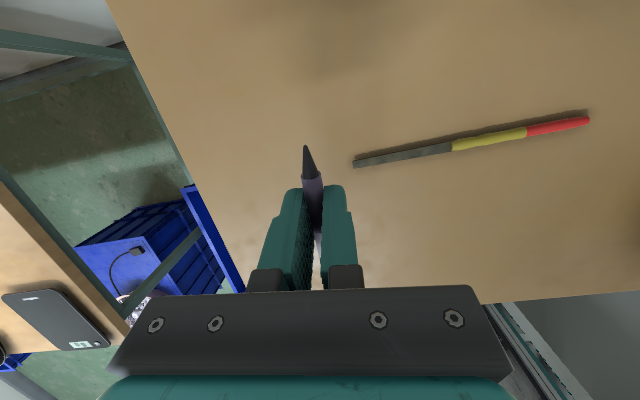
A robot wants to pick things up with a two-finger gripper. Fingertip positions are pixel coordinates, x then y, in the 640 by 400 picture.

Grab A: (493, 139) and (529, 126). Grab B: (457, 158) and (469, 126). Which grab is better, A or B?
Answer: B

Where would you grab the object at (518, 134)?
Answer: [[459, 160], [461, 124]]

